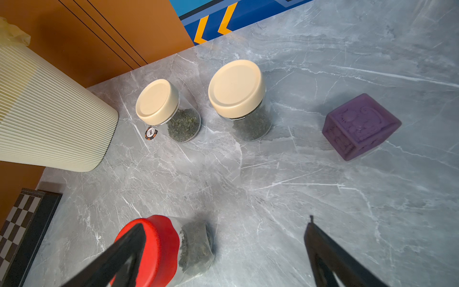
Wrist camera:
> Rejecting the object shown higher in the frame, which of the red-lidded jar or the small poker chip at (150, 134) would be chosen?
the red-lidded jar
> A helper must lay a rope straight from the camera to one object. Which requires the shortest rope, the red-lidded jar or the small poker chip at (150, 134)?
the red-lidded jar
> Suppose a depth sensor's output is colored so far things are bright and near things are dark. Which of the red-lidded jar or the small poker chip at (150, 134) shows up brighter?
the small poker chip
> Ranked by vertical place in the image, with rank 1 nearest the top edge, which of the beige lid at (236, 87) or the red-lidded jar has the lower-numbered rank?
the beige lid
